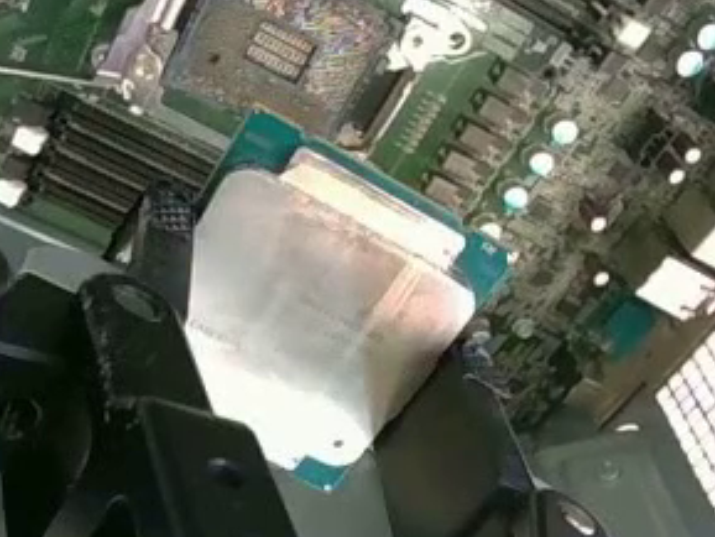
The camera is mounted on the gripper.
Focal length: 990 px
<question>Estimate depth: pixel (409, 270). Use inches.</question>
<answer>5.8 inches or so.</answer>
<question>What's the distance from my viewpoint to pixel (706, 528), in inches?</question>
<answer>It's 11.7 inches away.</answer>
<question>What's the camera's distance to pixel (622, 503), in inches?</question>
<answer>It's 12.3 inches away.</answer>
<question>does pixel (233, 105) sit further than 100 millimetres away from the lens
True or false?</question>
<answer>True.</answer>
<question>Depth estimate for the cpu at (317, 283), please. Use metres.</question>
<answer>Close to 0.145 metres.</answer>
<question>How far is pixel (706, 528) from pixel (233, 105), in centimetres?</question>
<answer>Roughly 19.3 centimetres.</answer>
